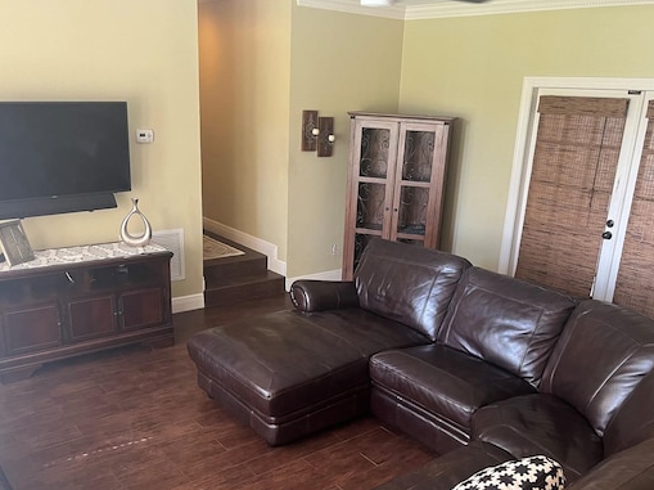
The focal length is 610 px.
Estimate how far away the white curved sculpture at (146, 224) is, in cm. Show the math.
Endpoints: (135, 198), (135, 246)
Physical span ≈ 35.6 cm
Span in pixels = 246 - 198 = 48 px
Distance = focal length × physical span / span in pixels = 610 × 35.6 / 48 = 452.4 cm
